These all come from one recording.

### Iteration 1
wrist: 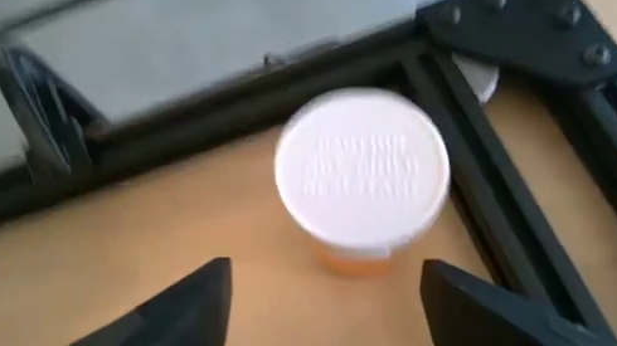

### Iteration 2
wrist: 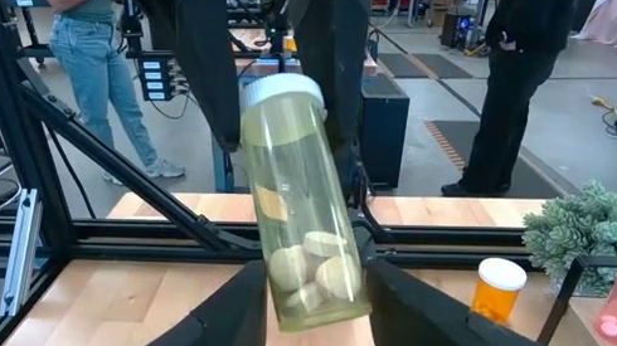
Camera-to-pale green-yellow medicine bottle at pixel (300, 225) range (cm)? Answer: around 9.9 cm
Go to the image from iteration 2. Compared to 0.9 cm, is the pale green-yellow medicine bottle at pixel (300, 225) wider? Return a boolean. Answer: true
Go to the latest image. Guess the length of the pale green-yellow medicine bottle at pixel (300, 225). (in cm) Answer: around 6.6 cm
